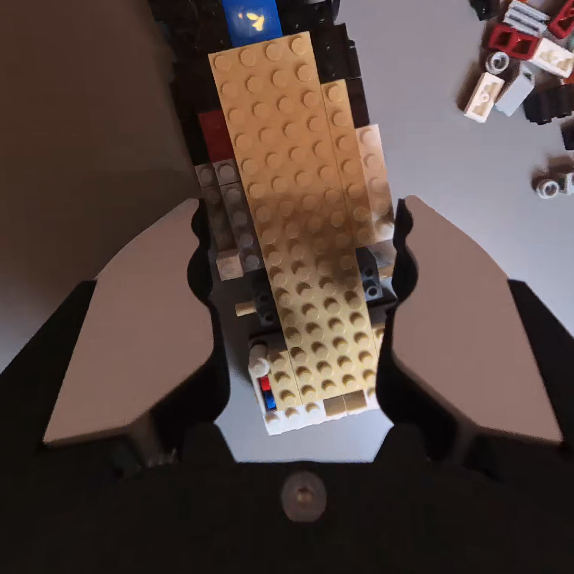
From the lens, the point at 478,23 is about 12.4 centimeters away.
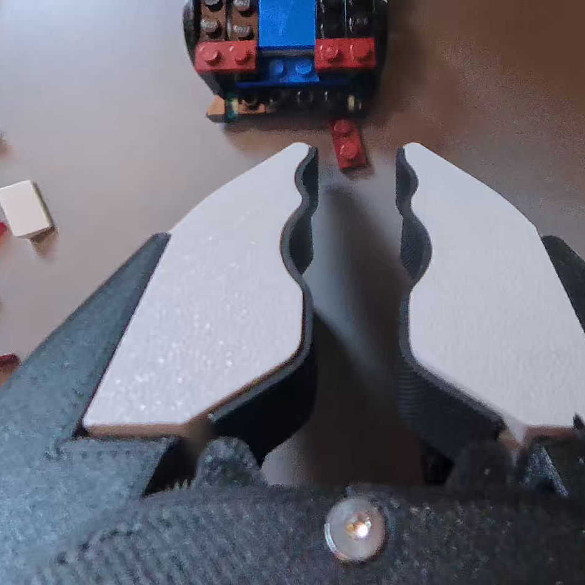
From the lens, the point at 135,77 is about 15.6 centimeters away.
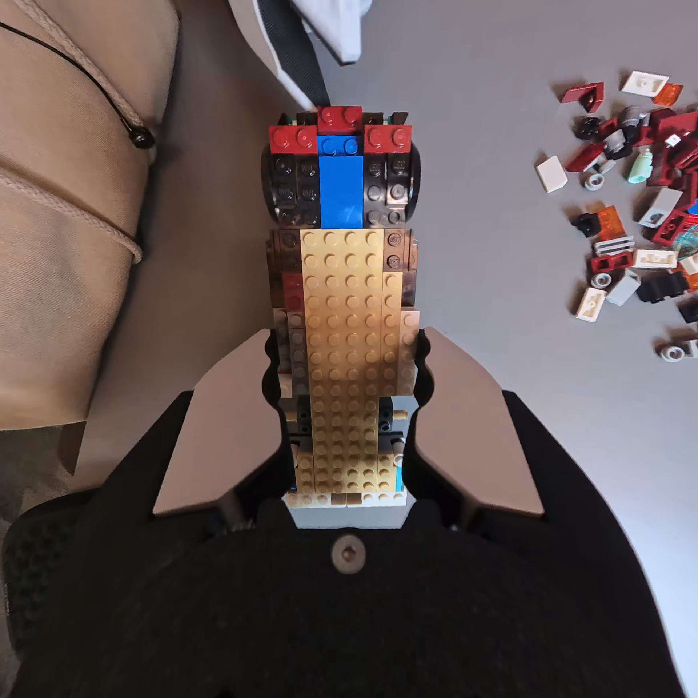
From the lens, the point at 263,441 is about 7.4 centimeters away.
